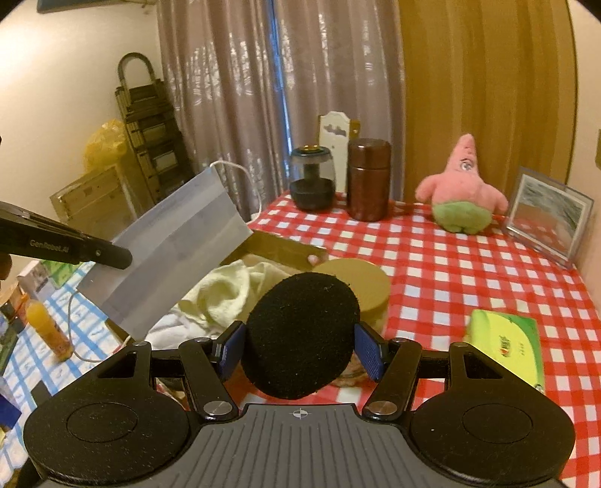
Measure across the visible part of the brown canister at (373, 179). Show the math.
Physical span ≈ 10.6 cm
Edge pixels: (346, 179), (390, 180)
Span in pixels = sqrt((390 - 346)^2 + (180 - 179)^2) = 44 px
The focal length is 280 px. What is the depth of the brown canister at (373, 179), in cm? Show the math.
Depth = focal length * physical span / span in pixels = 280 * 10.6 / 44 = 67.5 cm
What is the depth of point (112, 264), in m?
0.201
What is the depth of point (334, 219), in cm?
70.6
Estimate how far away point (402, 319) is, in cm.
40.9
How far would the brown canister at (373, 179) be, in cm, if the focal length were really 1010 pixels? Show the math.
Depth = focal length * physical span / span in pixels = 1010 * 10.6 / 44 = 243.3 cm
